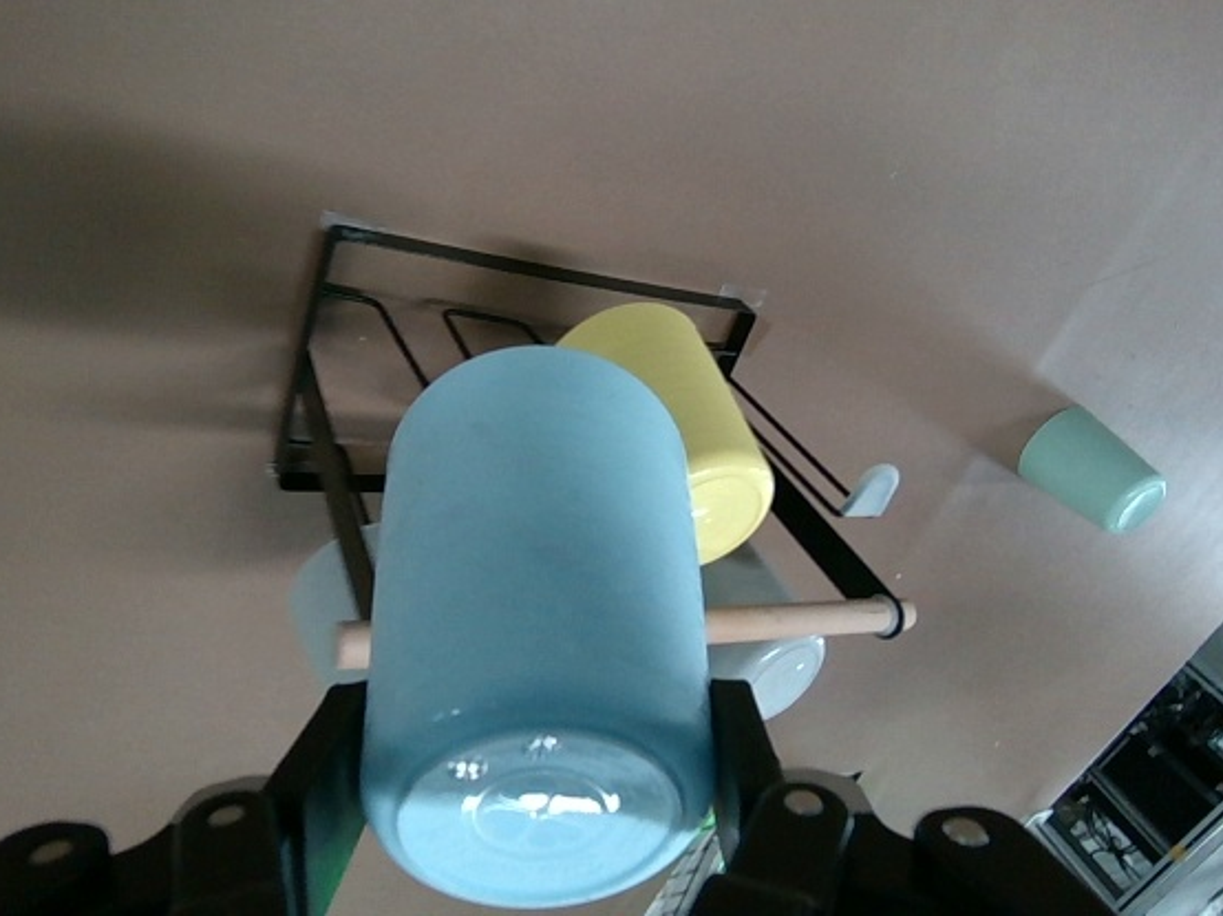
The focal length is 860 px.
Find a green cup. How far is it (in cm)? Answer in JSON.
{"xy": [1078, 462], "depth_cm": 66.7}
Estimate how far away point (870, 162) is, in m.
0.465
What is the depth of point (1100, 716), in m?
1.212
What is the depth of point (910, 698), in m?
0.888
